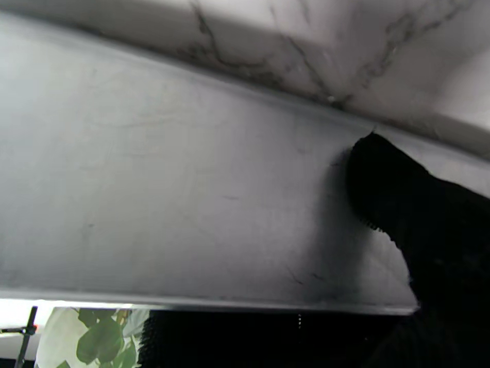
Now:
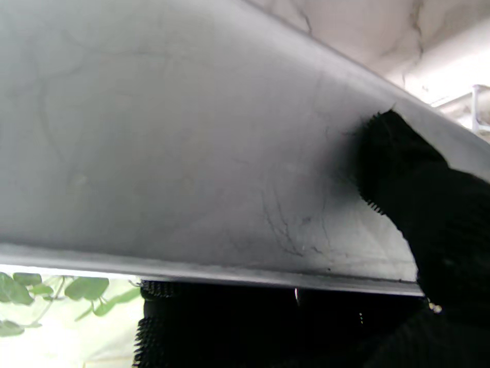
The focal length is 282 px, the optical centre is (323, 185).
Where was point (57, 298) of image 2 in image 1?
out of view
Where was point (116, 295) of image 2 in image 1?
out of view
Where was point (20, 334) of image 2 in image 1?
out of view
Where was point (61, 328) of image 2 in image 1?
out of view
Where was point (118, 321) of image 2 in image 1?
out of view
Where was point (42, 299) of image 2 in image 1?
out of view
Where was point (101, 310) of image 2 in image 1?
out of view
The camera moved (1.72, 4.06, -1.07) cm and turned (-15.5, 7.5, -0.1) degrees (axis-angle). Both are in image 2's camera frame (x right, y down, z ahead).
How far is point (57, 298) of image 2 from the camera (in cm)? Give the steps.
Match in image 1: out of view, so can't triangulate
Estimated depth ~ 53.0 cm
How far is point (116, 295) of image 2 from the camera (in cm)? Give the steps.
Match in image 1: out of view, so can't triangulate
Estimated depth ~ 58.2 cm
